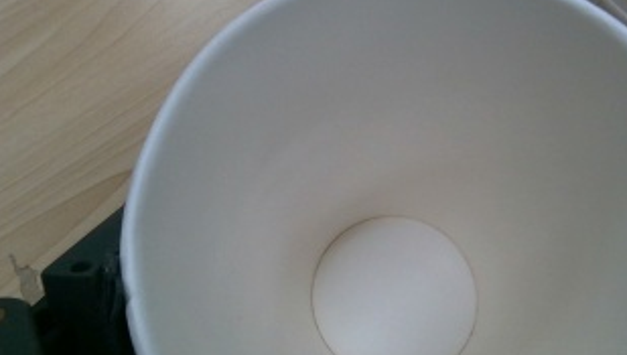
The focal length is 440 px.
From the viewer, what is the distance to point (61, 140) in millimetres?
191

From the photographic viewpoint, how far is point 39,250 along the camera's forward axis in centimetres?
17.4

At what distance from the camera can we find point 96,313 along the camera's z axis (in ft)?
0.214

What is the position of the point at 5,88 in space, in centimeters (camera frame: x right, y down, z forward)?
(-13.2, -3.8, 20.1)

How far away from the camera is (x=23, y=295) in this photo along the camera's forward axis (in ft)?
0.552

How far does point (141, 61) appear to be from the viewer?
20.5 cm

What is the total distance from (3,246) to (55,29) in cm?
10.1

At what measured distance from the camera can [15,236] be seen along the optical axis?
0.177 meters

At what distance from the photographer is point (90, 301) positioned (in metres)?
0.065

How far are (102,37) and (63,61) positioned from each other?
2.0cm

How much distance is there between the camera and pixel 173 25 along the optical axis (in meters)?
0.212

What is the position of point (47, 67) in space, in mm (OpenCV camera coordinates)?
(-116, -48, 205)

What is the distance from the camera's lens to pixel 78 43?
209mm

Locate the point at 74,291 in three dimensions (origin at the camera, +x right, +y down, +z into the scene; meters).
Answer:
(-0.034, 0.016, 0.065)
